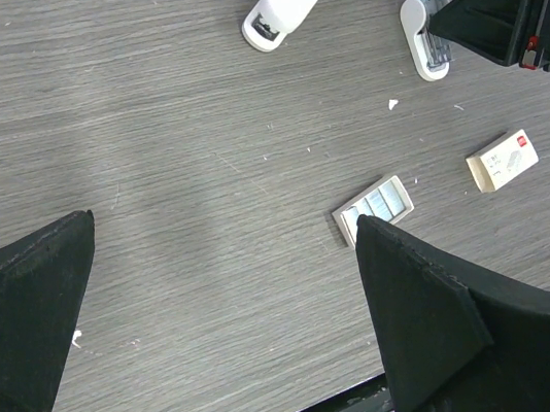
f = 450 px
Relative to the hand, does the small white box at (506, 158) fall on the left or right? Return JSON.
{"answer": "right"}
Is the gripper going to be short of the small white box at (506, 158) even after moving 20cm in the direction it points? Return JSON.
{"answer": false}
